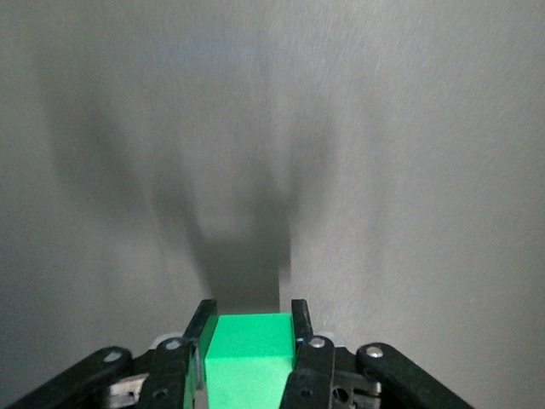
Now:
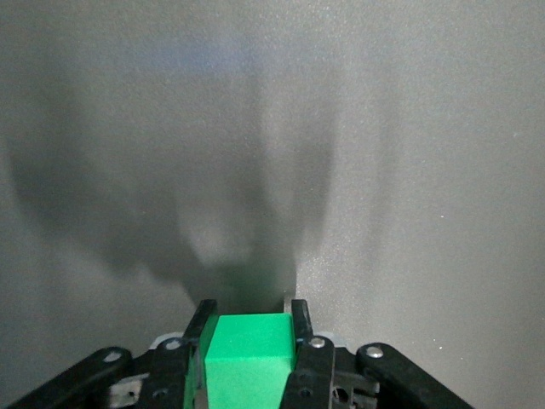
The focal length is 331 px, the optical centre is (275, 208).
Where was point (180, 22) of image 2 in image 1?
[197, 243]
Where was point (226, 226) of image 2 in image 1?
hidden
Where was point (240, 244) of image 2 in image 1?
hidden
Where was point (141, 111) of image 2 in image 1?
[171, 300]
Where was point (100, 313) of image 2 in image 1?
out of view
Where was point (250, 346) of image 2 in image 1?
moved
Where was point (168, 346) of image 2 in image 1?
on the gripper
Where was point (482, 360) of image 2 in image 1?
out of view
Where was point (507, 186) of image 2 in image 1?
[471, 339]
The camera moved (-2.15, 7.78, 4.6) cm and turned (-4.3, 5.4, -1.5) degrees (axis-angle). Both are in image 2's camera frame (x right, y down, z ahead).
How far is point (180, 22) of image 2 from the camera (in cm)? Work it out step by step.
Match in image 1: (197, 243)
Lens distortion: small
Corrected for the turn = (197, 243) rotated by (4.3, -5.4, 1.5) degrees = (163, 216)
Parallax in y = 216 - 22 = 194 px
Pixels from centre = 216 - 208 = 8 px
Depth = (focal length * move down - pixels from centre * move ahead) / parallax = (331 * 7.78 - 8 * 4.6) / 194 = (2575.18 - 36.8) / 194 = 2538.38 / 194 = 13.1 cm
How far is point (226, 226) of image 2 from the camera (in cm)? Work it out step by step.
Match in image 1: hidden, so can't triangulate
Estimated depth ≈ 15.9 cm
